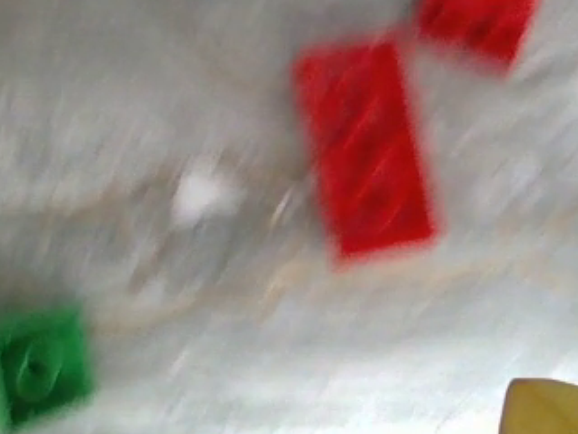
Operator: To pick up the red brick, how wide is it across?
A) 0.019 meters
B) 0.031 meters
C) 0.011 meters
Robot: B
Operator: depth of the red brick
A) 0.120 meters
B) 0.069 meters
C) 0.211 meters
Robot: C
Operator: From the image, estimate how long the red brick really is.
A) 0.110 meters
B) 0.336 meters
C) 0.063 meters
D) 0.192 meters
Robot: C
